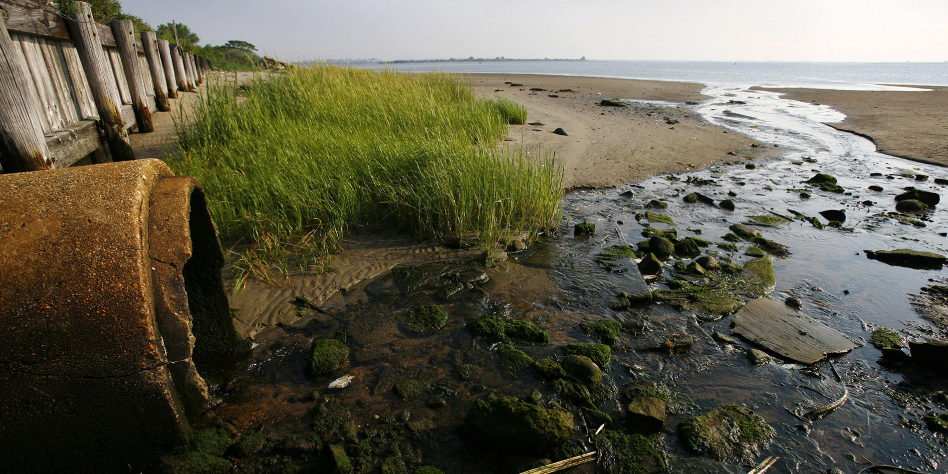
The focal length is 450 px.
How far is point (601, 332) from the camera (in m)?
3.158
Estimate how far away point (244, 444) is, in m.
2.160
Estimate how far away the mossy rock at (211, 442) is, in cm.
214.1
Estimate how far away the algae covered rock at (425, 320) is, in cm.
326.8
